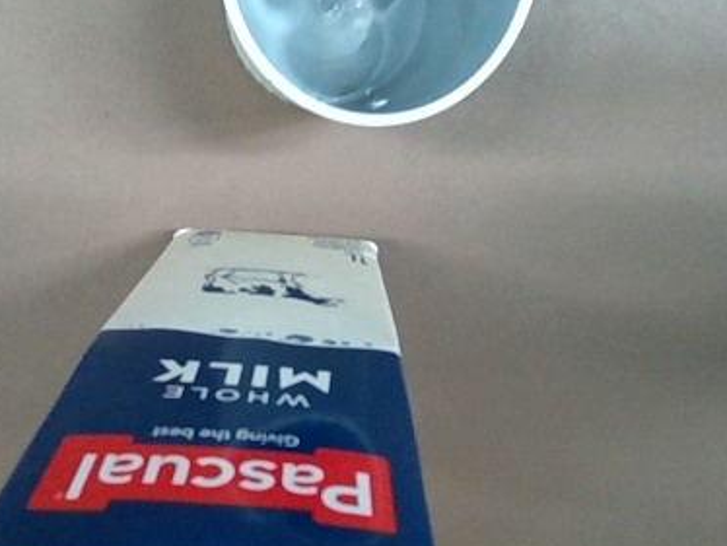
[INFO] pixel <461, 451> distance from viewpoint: 335 mm
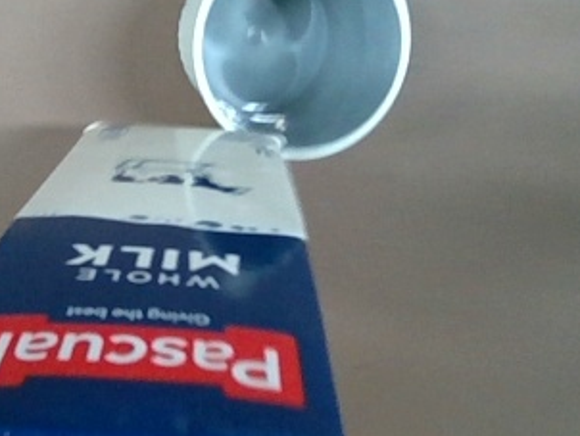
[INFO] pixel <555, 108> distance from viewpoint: 412 mm
